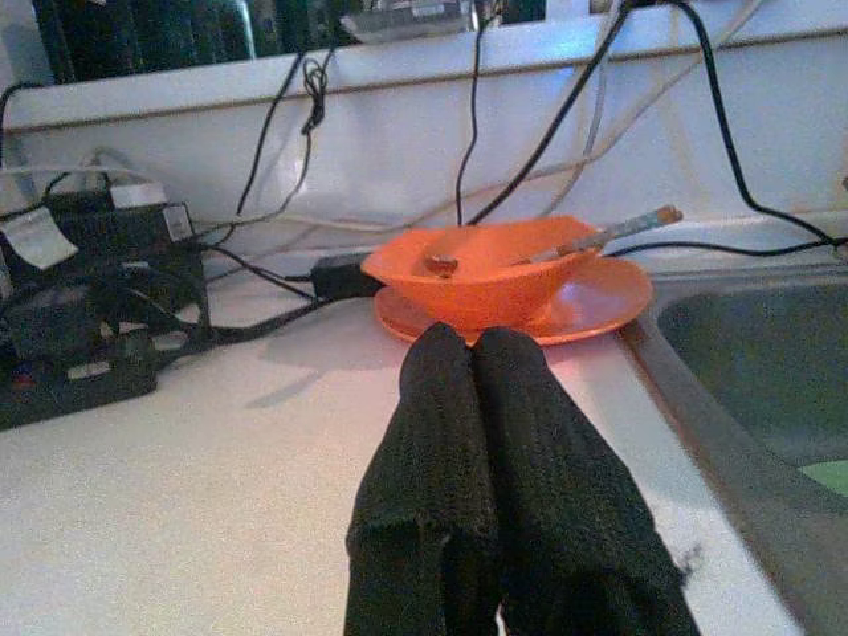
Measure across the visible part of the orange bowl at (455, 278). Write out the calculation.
True size ≈ 12.8 cm
Endpoints: (386, 284), (576, 268)
Size in the image = √((576 - 386)² + (284 - 268)²) = 191 px
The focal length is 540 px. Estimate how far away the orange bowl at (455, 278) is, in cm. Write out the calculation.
Depth = focal length · true size / size in the image = 540 · 12.8 / 191 = 36.2 cm
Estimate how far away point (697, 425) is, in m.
0.277
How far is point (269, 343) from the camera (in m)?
0.448
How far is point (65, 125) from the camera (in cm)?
60.7
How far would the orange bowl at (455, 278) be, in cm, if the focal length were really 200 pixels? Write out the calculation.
Depth = focal length · true size / size in the image = 200 · 12.8 / 191 = 13.4 cm
